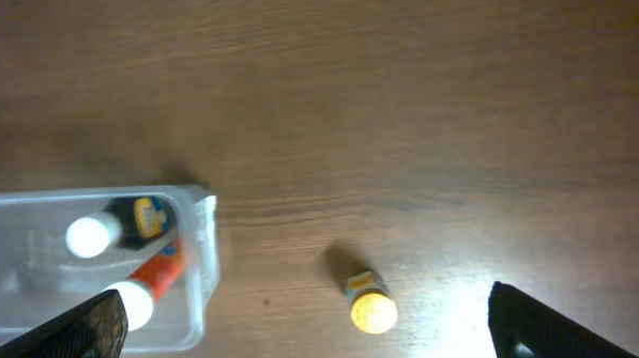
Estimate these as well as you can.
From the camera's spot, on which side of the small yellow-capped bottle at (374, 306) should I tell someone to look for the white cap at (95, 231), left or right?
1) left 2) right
1) left

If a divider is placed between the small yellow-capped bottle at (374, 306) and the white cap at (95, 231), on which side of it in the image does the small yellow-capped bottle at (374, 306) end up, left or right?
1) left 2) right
2) right

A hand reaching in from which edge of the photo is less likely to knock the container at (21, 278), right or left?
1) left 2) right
2) right

